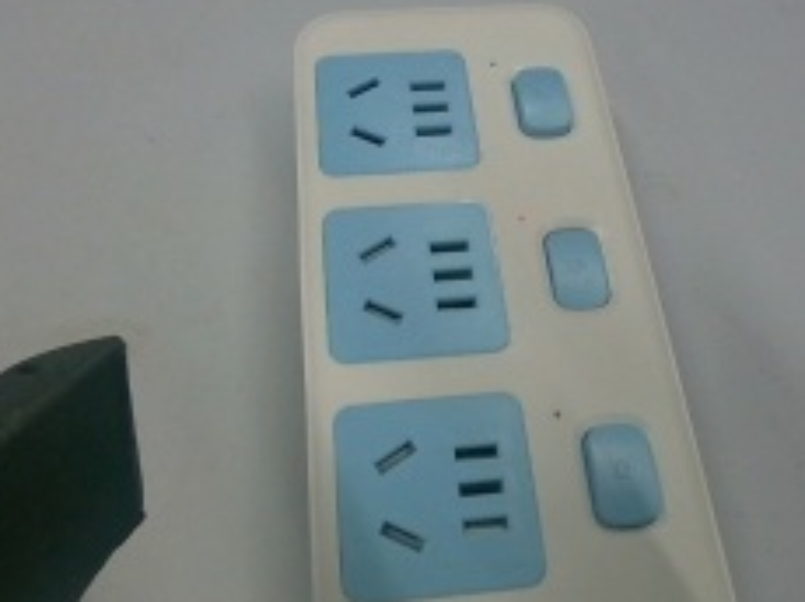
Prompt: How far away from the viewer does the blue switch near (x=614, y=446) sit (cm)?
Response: 13.3 cm

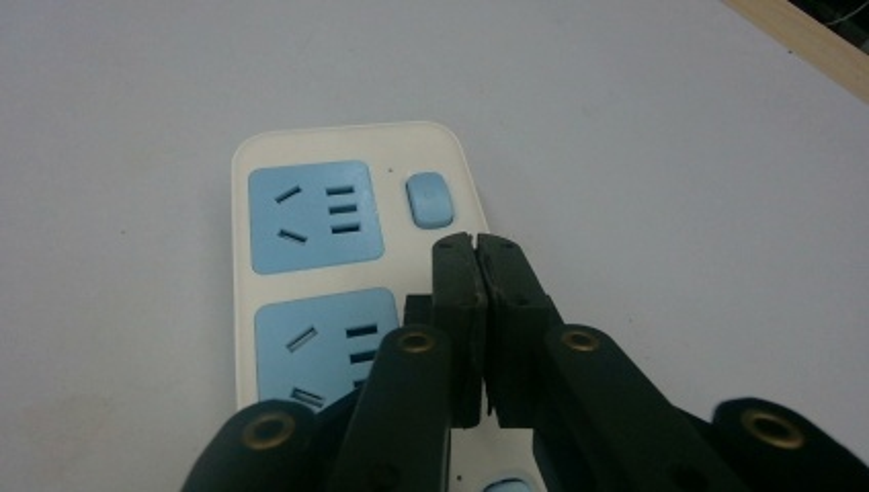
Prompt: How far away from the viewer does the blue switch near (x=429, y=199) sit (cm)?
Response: 12.7 cm

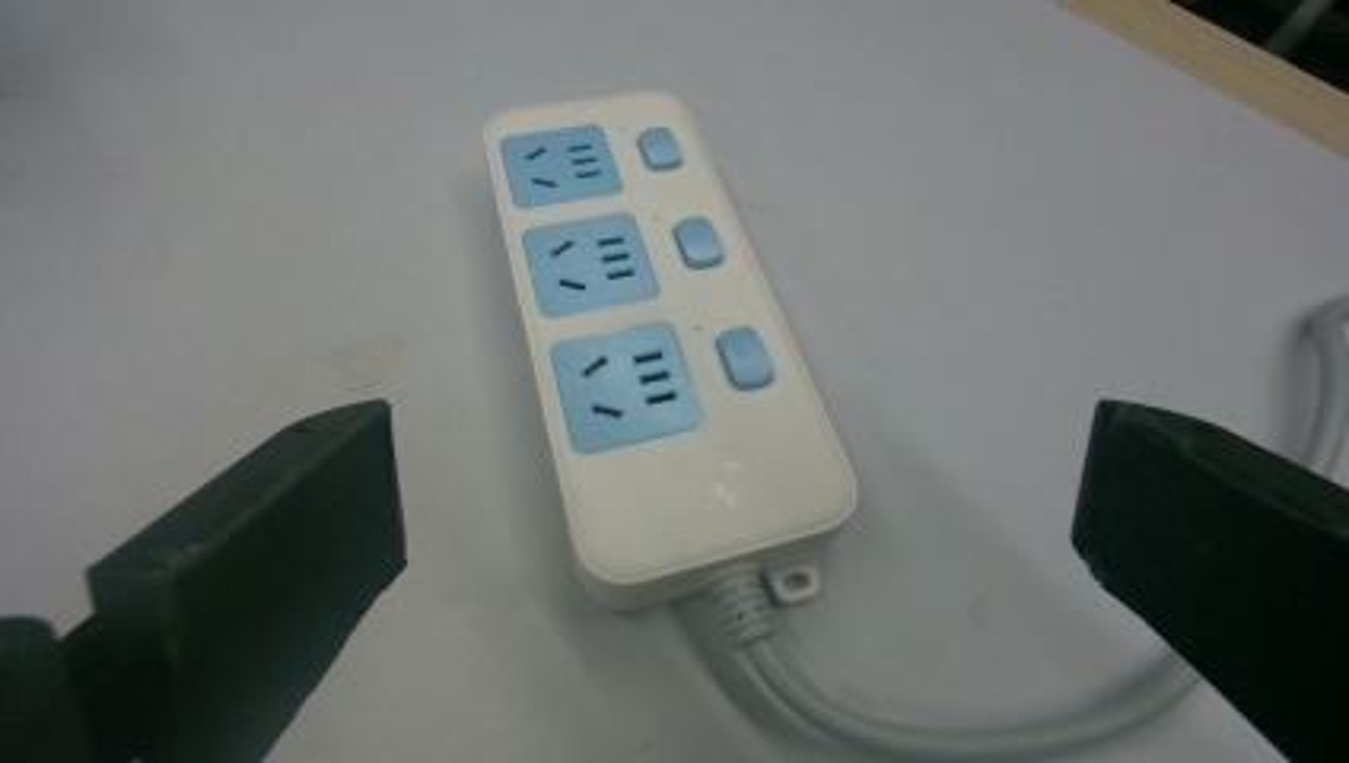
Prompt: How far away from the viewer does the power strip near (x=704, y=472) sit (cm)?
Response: 16.7 cm

